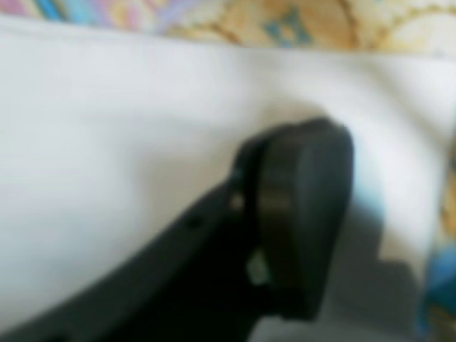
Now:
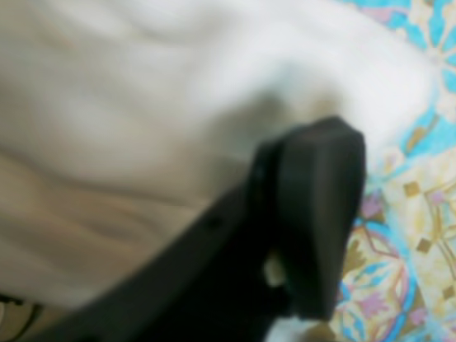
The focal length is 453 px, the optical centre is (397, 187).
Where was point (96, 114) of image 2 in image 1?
out of view
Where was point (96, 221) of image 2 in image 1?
out of view
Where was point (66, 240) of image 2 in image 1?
out of view
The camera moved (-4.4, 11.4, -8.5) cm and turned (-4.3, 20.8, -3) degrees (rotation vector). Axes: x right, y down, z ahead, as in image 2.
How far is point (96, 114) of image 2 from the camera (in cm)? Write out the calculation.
In image 1: out of view, so can't triangulate
Depth by eye ≈ 16.0 cm
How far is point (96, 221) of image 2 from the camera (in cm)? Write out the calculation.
In image 1: out of view, so can't triangulate
Depth by eye ≈ 17.2 cm
